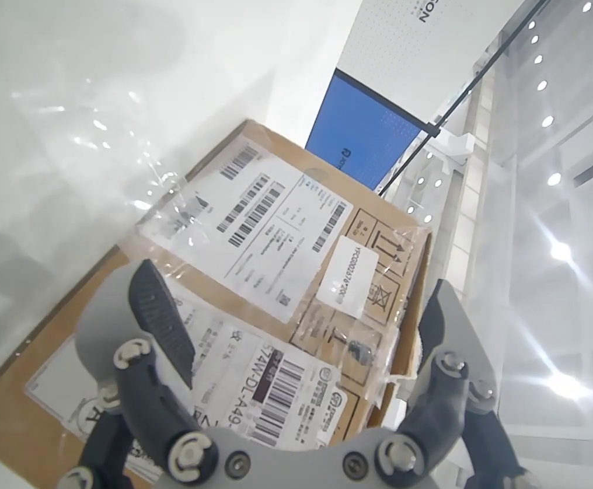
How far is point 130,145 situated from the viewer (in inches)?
4.69

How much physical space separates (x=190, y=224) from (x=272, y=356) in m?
0.087

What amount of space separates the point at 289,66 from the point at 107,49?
17.6 centimetres

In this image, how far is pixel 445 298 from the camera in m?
0.095

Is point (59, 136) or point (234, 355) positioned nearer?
point (59, 136)

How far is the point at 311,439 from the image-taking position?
0.126 metres

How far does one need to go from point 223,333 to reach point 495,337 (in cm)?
925.1

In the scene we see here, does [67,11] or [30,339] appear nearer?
[67,11]

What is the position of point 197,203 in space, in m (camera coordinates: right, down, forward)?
(-0.059, -0.024, 0.168)

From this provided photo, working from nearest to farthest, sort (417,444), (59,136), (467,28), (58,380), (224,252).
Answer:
(417,444), (59,136), (58,380), (224,252), (467,28)

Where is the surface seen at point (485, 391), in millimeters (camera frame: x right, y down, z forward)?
(51, 40, 70)

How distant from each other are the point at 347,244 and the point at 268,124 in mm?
147

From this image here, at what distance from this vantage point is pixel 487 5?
61.92 inches

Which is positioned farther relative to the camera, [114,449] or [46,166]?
[46,166]

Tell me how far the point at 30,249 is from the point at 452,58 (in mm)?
2407

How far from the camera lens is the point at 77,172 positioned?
3.97 inches

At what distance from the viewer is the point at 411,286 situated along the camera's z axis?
0.185 meters

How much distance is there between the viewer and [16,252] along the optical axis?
9.3 centimetres

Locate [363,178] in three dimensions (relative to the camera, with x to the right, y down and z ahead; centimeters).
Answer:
(66.4, -65.5, 282.9)

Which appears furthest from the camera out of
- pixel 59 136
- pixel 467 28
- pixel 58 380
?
pixel 467 28

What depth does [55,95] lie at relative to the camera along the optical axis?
8.0 centimetres

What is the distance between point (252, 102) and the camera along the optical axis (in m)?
0.207
